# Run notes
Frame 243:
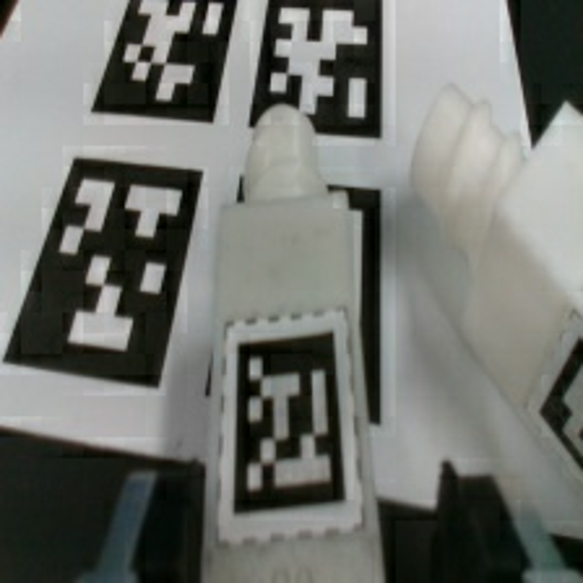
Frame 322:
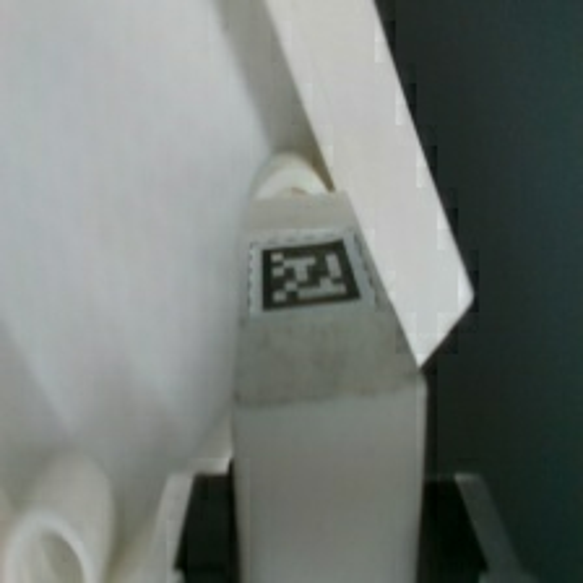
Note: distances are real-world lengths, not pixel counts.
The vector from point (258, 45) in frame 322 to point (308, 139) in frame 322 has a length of 2.7 cm.
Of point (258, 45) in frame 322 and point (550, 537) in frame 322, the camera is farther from point (550, 537) in frame 322.
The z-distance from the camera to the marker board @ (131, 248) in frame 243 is 13.1 cm.
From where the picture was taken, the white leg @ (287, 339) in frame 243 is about 8.3 cm away.
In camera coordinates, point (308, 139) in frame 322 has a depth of 15.8 cm.
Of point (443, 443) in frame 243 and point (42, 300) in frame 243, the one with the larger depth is point (42, 300) in frame 243.
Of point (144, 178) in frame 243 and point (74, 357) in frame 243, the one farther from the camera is point (144, 178) in frame 243.
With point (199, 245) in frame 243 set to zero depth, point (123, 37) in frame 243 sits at 3.9 cm.
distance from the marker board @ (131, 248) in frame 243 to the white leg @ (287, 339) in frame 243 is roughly 7.1 cm
